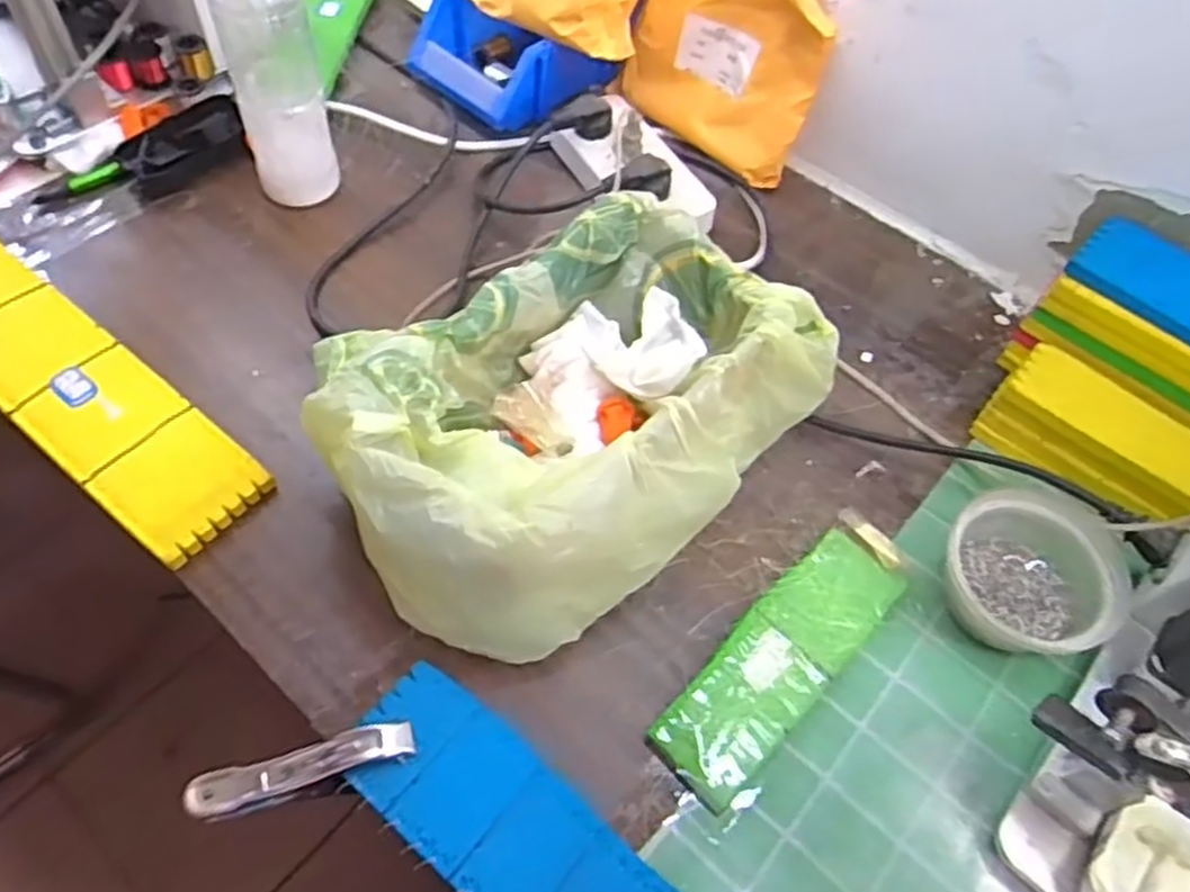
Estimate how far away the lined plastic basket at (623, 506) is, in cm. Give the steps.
Opposite edges: (360, 544), (822, 311)
Real size ≈ 31.5 cm
Size in the image = √((822 - 360)² + (544 - 311)²) = 517 px
Focal length ≈ 840 px
Distance from the camera = focal length × real size / size in the image = 840 × 31.5 / 517 = 51.2 cm
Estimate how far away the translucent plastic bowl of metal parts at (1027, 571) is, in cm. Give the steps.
Opposite edges: (944, 571), (1131, 571)
Real size ≈ 11.1 cm
Size in the image = 1131 - 944 = 187 px
Distance from the camera = focal length × real size / size in the image = 840 × 11.1 / 187 = 49.9 cm
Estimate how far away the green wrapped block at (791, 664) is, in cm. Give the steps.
Opposite edges: (884, 535), (680, 780)
Real size ≈ 18.5 cm
Size in the image = √((884 - 680)² + (780 - 535)²) = 319 px
Distance from the camera = focal length × real size / size in the image = 840 × 18.5 / 319 = 48.7 cm
